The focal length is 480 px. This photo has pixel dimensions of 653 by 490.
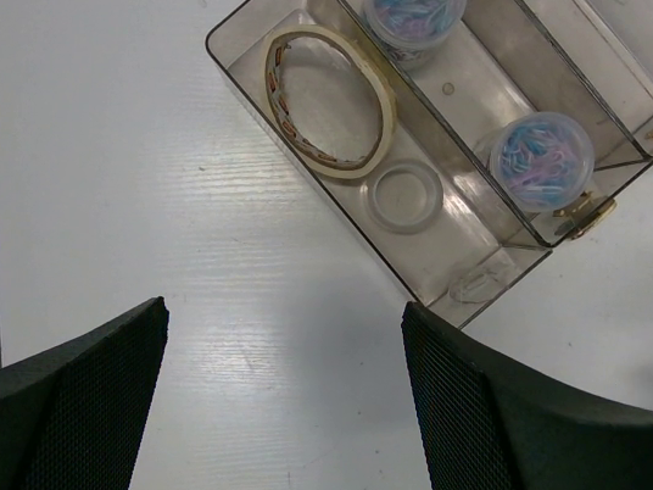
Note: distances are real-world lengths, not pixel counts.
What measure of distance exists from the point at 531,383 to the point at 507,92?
300mm

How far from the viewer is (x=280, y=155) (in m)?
0.333

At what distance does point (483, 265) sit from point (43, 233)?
30.9cm

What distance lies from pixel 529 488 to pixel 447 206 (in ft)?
0.934

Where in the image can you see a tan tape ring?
(385, 104)

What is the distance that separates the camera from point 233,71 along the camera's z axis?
12.92 inches

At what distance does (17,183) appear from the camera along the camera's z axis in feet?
1.065

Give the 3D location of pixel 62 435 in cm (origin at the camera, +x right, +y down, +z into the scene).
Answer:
(-4.9, 3.5, 8.5)

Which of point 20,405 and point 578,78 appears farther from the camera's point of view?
point 578,78

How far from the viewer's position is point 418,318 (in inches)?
5.17

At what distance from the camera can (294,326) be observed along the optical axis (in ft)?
1.111

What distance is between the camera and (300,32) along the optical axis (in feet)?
0.945

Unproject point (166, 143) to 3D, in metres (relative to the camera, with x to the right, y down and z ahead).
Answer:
(-0.112, -0.071, 0.329)

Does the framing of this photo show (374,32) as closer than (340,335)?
Yes

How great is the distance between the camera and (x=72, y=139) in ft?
1.067

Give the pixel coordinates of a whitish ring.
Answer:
(373, 196)

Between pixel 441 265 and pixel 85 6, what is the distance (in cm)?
30.7

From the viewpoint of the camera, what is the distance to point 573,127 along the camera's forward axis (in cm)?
28.8

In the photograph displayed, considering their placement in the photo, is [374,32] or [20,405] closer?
[20,405]
